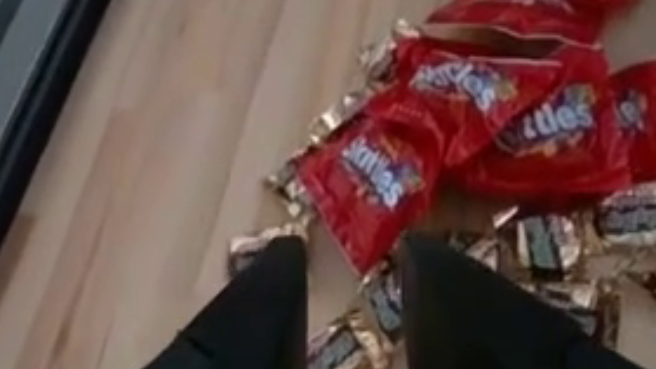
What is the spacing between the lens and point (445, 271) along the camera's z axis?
92mm

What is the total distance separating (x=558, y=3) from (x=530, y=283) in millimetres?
141

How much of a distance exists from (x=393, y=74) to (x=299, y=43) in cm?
7.6

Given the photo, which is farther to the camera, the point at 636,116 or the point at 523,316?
the point at 636,116

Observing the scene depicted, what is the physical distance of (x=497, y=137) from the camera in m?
0.345

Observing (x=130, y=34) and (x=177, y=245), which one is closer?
(x=177, y=245)

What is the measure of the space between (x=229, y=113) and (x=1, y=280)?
163 mm

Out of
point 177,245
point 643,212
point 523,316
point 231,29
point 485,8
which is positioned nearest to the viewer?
point 523,316

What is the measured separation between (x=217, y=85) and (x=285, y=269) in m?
0.371

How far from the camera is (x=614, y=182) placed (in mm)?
341

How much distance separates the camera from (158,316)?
0.396m

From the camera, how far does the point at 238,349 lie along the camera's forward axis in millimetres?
71

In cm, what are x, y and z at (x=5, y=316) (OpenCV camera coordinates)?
(-18.2, 7.4, 42.0)

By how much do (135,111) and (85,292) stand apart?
0.115 metres

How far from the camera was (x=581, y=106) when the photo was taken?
34.2cm

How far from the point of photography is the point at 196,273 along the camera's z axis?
40.1 cm

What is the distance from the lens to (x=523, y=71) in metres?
0.345

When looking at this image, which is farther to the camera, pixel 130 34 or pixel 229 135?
pixel 130 34

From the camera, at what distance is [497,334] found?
75mm

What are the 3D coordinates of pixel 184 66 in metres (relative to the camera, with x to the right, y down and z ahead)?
(-0.090, -0.073, 0.465)

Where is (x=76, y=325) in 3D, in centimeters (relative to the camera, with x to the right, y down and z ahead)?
(-13.6, 7.6, 40.6)

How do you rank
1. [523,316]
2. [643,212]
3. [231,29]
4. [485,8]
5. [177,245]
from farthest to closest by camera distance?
[231,29]
[177,245]
[485,8]
[643,212]
[523,316]

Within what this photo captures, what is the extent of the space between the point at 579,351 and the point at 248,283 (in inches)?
1.42
